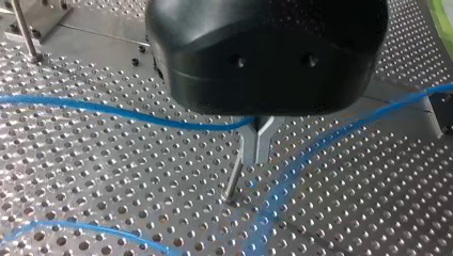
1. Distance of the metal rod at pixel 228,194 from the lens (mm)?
about 335mm
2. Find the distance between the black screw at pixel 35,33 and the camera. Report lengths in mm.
about 442mm
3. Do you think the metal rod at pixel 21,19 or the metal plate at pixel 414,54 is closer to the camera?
the metal rod
